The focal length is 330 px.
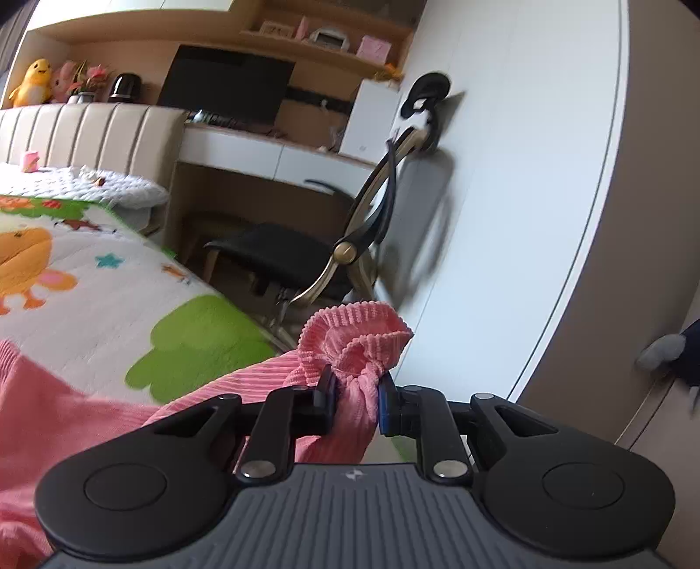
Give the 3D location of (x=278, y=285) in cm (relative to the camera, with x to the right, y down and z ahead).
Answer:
(-21.7, -3.9, 88.6)

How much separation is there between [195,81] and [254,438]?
1947 millimetres

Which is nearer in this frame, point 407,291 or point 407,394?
point 407,394

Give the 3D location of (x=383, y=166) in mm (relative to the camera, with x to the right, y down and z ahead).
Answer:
(63, -322, 746)

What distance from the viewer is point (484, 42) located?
694mm

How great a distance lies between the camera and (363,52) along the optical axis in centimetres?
148.4

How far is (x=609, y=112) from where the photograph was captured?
13.02 inches

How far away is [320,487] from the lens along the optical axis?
2.03 inches

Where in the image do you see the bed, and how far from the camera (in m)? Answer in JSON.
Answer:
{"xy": [110, 307], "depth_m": 0.268}

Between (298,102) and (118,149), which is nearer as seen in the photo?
(118,149)

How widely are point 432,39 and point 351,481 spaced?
167.2 centimetres

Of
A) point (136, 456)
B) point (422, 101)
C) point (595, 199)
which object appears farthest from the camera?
point (422, 101)

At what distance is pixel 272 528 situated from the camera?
41mm

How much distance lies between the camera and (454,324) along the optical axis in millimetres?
683

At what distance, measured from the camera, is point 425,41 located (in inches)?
48.60

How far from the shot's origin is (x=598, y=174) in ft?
1.194

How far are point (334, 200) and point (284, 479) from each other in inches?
74.21

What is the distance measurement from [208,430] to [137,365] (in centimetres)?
20.6
